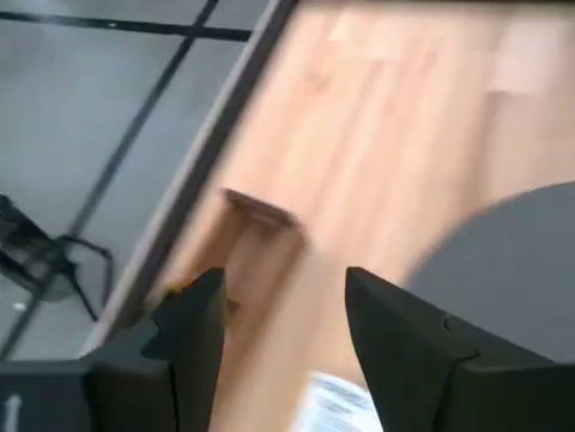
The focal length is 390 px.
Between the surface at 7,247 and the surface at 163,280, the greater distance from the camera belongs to the surface at 7,247.
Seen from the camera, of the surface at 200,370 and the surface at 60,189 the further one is the surface at 60,189.
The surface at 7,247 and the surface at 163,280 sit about 104.0 cm from each other.
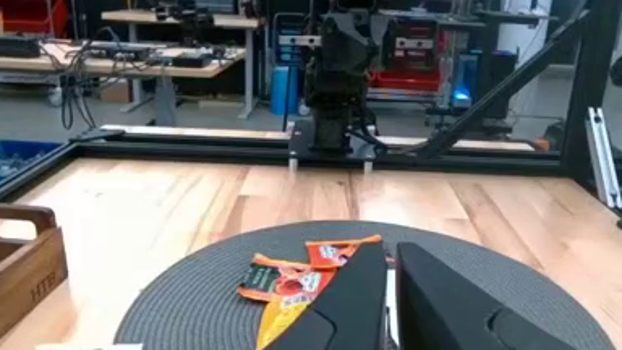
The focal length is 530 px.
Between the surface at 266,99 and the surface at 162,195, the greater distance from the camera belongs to the surface at 266,99.
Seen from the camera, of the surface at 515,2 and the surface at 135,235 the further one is the surface at 515,2.
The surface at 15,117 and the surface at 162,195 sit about 357.4 cm from each other.
